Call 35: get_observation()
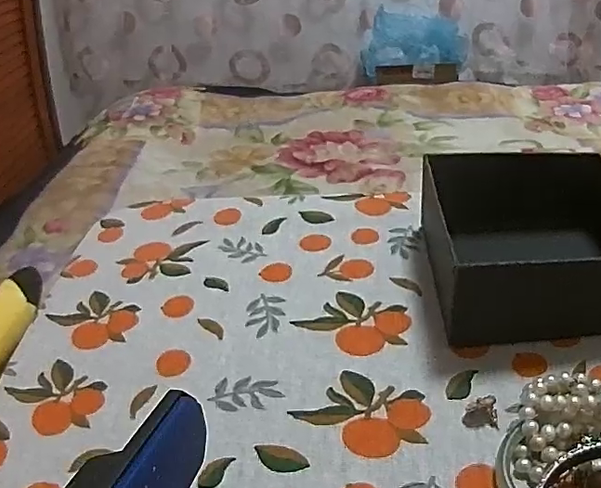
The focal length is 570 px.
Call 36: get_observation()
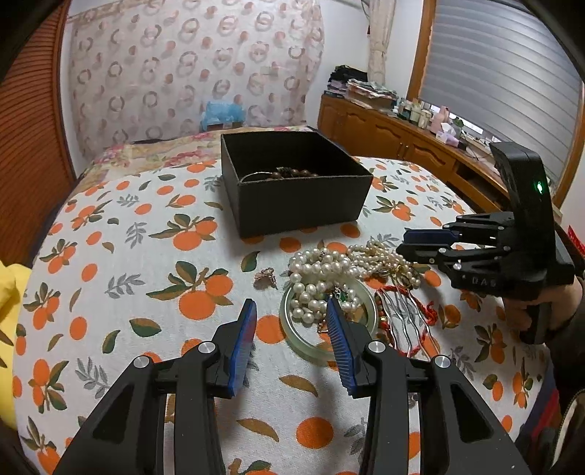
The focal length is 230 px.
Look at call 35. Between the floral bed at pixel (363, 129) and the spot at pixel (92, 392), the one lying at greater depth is the floral bed at pixel (363, 129).
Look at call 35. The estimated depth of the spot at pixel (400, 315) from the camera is 328 millimeters.
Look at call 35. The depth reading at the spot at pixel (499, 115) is 1359 millimeters.
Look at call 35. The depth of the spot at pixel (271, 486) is 242 millimeters.
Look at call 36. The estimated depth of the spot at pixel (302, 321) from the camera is 150 millimeters.
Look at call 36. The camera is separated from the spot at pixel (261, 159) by 269 millimeters.
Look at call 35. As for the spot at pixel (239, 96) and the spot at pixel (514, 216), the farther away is the spot at pixel (239, 96).
